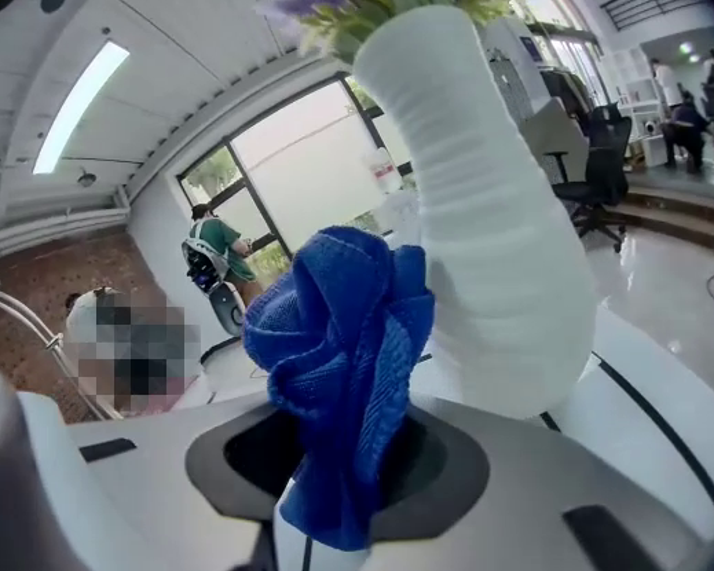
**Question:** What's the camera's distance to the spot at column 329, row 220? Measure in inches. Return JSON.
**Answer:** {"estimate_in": 107.7}

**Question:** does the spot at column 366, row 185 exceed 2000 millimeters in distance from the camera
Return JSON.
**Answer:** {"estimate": true}

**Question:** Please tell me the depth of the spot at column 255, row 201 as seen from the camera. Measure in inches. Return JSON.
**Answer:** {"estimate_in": 97.8}

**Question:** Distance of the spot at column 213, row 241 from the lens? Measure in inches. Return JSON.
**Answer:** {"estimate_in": 56.1}

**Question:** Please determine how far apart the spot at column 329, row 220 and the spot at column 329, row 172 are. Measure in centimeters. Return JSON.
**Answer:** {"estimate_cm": 63.7}

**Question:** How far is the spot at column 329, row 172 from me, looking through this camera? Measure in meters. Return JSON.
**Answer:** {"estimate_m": 2.502}

